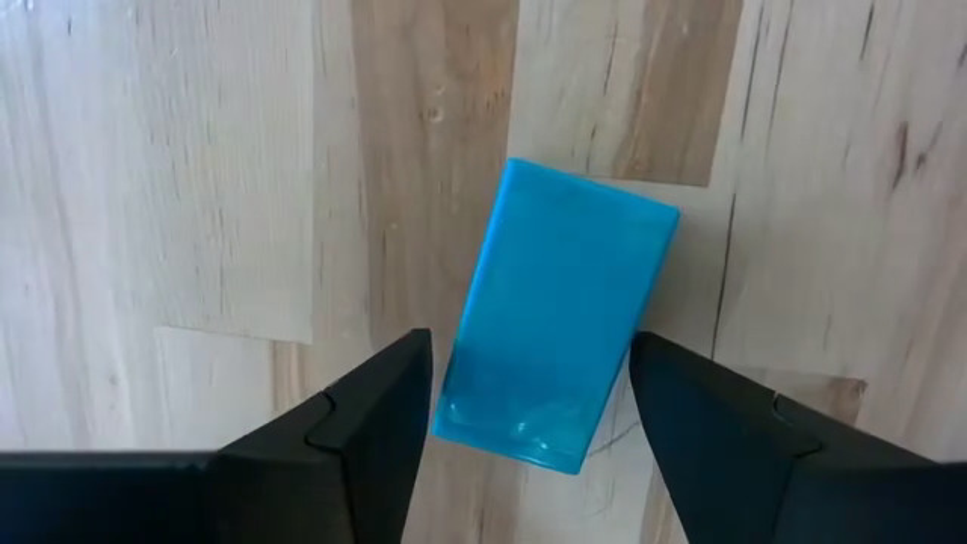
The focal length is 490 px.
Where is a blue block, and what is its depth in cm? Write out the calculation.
Location: (579, 234)
Endpoints: (514, 457), (594, 183)
Size in pixels = √((594 - 514)² + (457 - 183)²) = 285 px
True size ≈ 5.7 cm
Depth = focal length · true size / size in pixels = 490 · 5.7 / 285 = 9.8 cm
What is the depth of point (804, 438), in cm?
6.2
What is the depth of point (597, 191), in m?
0.090
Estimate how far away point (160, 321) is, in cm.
12.1
